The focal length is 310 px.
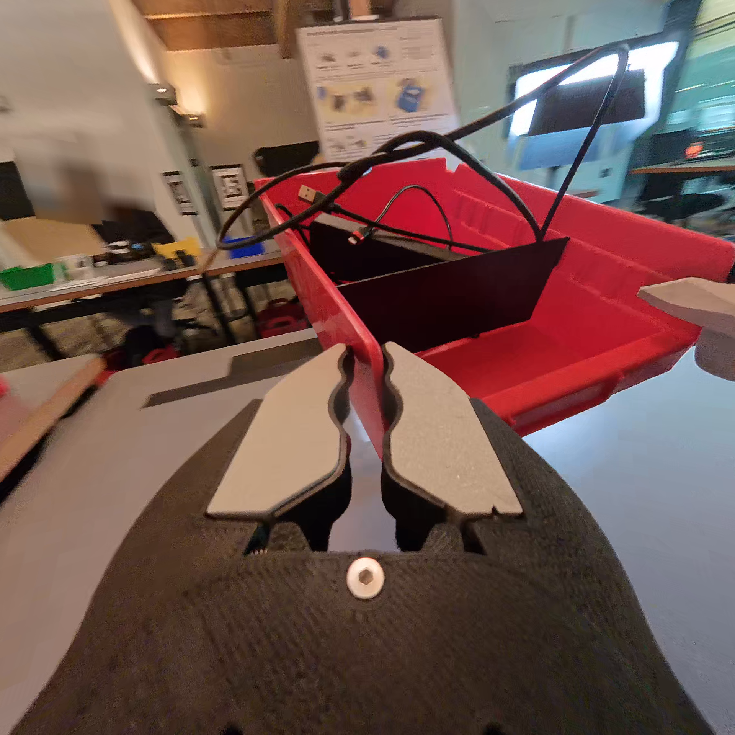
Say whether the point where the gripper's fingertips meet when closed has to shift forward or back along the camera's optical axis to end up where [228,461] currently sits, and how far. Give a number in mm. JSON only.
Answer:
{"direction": "back", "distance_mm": 70}

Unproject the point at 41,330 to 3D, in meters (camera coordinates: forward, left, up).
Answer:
(1.856, 1.960, 0.222)

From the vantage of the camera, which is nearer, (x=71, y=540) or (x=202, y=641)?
(x=202, y=641)

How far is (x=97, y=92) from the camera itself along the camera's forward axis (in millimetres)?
3254

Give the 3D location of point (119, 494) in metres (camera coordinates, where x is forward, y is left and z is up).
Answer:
(0.406, 0.326, -0.167)

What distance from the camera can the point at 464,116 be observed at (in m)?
4.124

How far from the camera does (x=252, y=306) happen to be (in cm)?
211.1

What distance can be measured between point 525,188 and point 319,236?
0.183 meters

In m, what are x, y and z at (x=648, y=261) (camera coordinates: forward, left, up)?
(0.196, -0.178, 0.067)

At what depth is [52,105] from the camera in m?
3.208

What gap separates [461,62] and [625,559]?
5489mm

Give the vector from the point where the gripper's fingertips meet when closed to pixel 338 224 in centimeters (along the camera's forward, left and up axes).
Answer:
(13.1, 2.6, 11.8)

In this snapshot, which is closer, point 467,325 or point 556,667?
point 556,667

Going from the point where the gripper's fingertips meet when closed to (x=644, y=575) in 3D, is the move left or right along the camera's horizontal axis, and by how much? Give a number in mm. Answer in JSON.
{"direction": "right", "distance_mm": 234}

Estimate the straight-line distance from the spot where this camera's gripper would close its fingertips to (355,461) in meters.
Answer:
0.291

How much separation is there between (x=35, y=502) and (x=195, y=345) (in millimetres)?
2393

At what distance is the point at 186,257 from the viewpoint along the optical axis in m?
1.630

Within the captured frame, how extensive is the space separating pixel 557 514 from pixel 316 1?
721.5 cm

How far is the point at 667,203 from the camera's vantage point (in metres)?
2.730

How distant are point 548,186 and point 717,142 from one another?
16.977ft

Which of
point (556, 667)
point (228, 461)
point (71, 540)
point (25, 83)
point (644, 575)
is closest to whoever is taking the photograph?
point (556, 667)

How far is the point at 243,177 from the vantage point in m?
2.430

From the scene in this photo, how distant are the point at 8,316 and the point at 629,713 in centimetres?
241.5

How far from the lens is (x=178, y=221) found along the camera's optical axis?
13.062 feet

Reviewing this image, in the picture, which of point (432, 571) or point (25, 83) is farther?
point (25, 83)

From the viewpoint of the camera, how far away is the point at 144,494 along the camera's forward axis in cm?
40.1

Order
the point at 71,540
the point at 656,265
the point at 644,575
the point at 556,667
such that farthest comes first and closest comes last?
the point at 71,540, the point at 644,575, the point at 656,265, the point at 556,667
